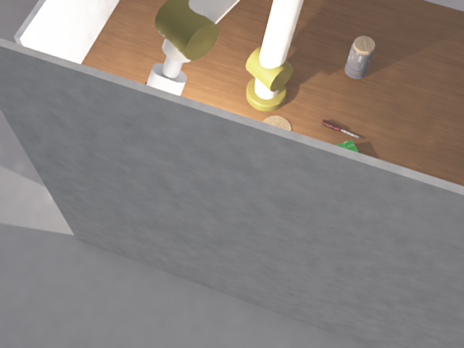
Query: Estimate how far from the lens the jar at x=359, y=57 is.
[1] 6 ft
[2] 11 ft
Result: [1] 6 ft
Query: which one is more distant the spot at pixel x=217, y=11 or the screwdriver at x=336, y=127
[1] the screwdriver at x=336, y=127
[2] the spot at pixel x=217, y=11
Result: [1] the screwdriver at x=336, y=127
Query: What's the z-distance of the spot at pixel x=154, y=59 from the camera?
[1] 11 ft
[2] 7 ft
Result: [2] 7 ft
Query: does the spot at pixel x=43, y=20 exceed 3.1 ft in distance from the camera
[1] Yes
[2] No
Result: [1] Yes
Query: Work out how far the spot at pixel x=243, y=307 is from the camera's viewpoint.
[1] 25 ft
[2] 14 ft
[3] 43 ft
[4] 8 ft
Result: [4] 8 ft
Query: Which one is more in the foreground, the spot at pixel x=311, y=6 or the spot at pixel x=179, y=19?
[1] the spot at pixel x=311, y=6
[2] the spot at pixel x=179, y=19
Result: [2] the spot at pixel x=179, y=19
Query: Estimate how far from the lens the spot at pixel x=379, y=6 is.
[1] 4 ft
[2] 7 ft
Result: [2] 7 ft
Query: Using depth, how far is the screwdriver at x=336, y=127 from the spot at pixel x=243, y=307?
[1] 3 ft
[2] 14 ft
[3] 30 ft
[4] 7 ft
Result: [1] 3 ft
